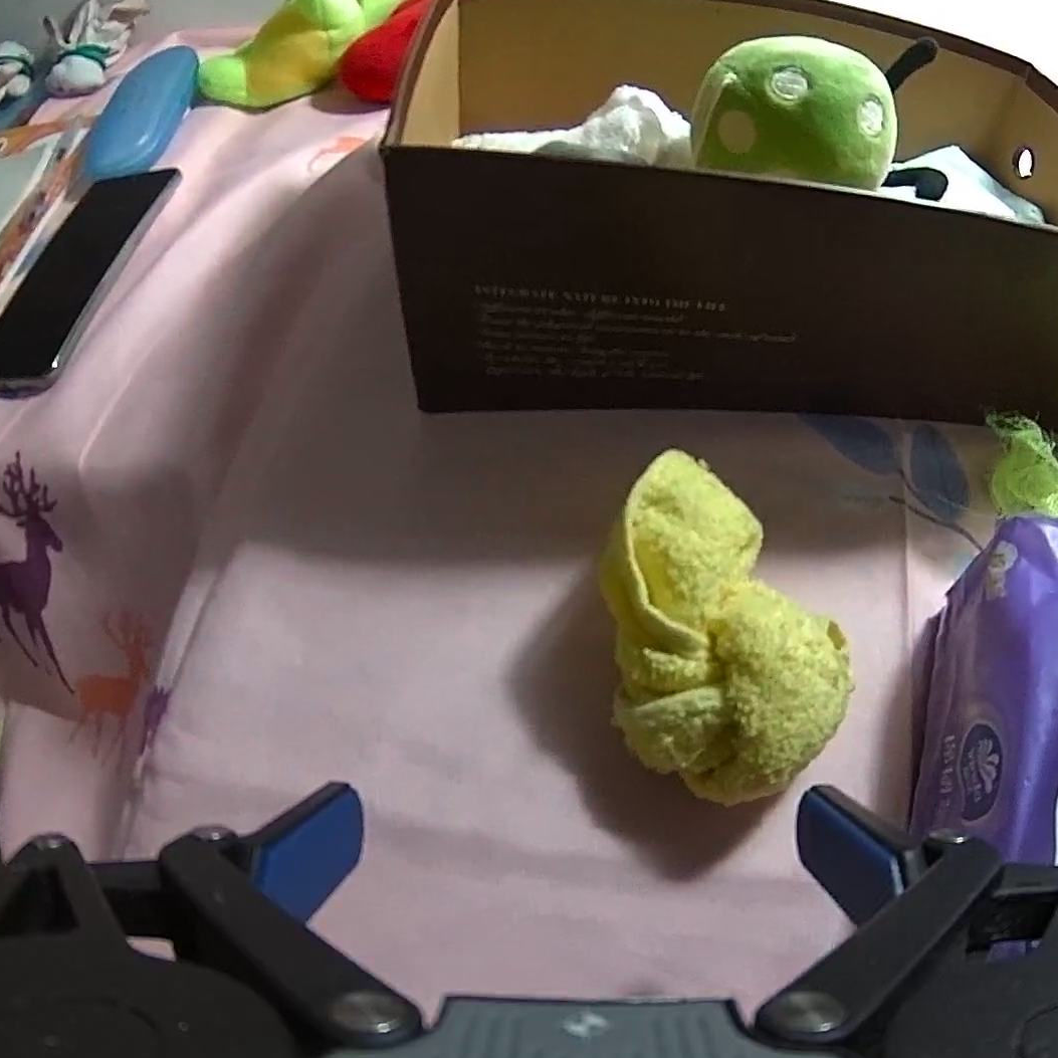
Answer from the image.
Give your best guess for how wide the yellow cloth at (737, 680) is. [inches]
Probably around 2.1 in.
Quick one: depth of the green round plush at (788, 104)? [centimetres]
Depth: 20.2 cm.
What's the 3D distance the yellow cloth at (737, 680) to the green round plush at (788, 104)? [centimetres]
Approximately 18.9 cm.
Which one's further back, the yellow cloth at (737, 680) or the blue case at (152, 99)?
The blue case.
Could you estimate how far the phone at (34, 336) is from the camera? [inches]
About 11.8 in.
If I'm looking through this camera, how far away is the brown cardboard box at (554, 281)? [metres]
The brown cardboard box at (554, 281) sits about 0.211 m away.
